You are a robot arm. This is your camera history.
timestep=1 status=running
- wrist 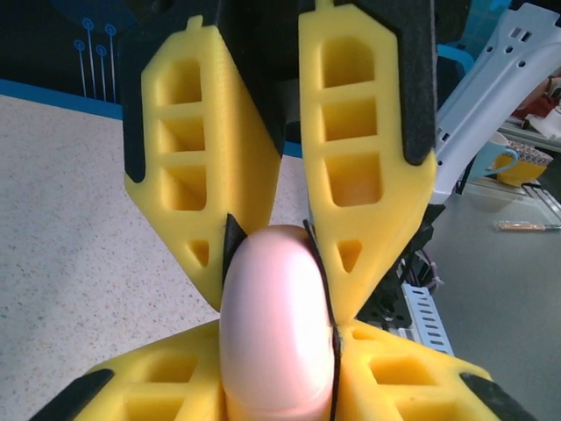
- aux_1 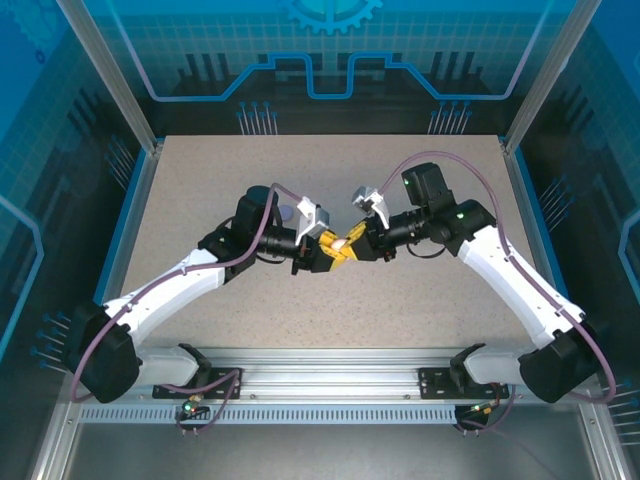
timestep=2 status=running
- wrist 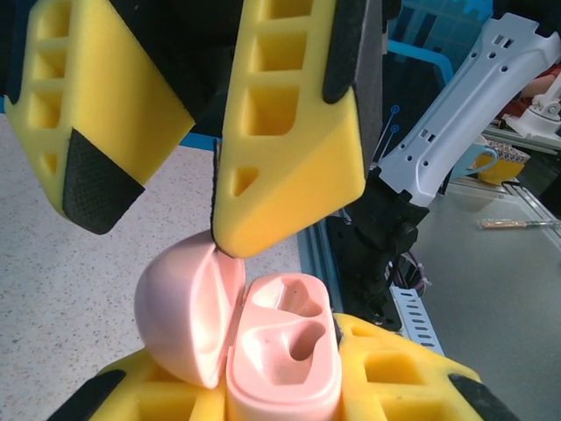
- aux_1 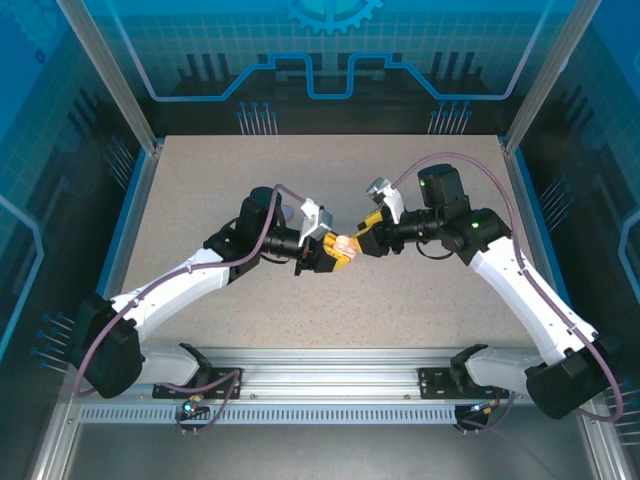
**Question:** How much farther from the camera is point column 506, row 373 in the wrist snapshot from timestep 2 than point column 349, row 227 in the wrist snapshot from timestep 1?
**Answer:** 35.5 cm

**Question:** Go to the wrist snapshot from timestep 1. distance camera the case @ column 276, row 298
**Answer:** 5.7 cm

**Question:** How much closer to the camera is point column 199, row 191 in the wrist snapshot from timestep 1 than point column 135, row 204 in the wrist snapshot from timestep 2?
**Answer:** 40.4 cm

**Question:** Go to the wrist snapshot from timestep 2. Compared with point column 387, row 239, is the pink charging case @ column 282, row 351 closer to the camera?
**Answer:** yes

